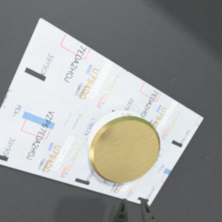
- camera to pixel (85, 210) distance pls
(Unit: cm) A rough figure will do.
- 27 centimetres
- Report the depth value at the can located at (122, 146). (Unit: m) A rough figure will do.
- 0.19 metres
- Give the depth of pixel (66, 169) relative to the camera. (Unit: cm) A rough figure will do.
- 22 centimetres
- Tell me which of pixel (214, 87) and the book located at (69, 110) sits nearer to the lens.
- The book located at (69, 110)
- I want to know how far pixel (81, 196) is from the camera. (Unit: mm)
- 262 millimetres
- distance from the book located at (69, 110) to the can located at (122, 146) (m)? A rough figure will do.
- 0.07 metres
